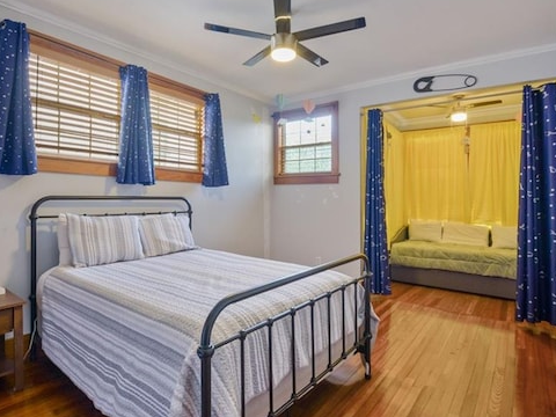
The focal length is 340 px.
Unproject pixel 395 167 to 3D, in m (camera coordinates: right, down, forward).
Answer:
(1.86, -0.66, 5.45)

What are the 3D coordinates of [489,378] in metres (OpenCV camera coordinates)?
(1.40, 1.13, 2.32)

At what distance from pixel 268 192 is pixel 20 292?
10.4 feet

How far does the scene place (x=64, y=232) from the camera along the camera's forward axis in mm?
2468

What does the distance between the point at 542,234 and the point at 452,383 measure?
193cm

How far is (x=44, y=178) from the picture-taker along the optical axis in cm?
256

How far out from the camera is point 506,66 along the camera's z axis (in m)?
3.41

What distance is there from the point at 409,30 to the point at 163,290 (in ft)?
9.25

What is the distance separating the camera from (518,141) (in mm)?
4909

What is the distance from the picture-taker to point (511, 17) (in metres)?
2.72

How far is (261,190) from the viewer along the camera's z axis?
15.7 ft

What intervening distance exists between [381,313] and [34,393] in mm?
3049

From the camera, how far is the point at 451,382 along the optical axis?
7.36 ft

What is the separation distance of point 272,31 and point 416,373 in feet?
9.50

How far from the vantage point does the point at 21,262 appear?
244cm

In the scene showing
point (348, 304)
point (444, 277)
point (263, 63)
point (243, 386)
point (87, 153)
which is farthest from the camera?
point (444, 277)

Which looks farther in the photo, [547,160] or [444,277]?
[444,277]

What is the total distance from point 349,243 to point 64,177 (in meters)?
3.20

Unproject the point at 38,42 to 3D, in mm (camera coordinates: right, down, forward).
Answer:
(-1843, -1279, 2510)

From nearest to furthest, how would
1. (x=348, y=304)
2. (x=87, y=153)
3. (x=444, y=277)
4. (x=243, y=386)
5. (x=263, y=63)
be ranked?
(x=243, y=386)
(x=348, y=304)
(x=87, y=153)
(x=263, y=63)
(x=444, y=277)

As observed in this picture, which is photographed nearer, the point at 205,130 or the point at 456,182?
the point at 205,130

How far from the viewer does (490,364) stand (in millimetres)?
2516
